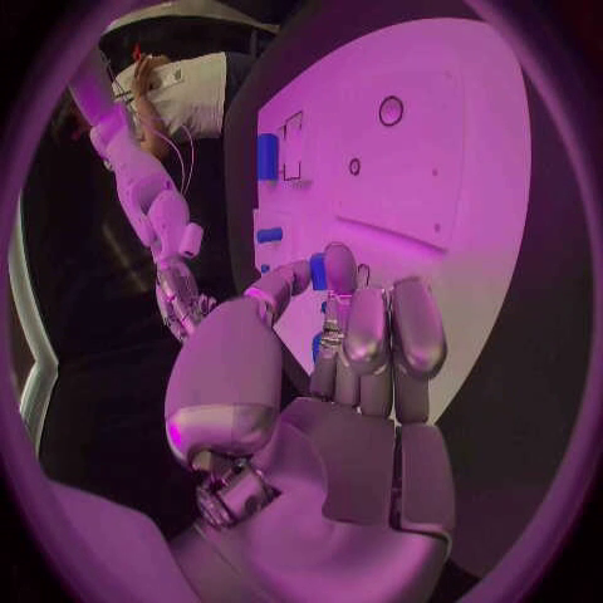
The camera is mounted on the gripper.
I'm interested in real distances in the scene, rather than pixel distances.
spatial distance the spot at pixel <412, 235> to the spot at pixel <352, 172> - 0.07 meters.
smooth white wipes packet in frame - No.
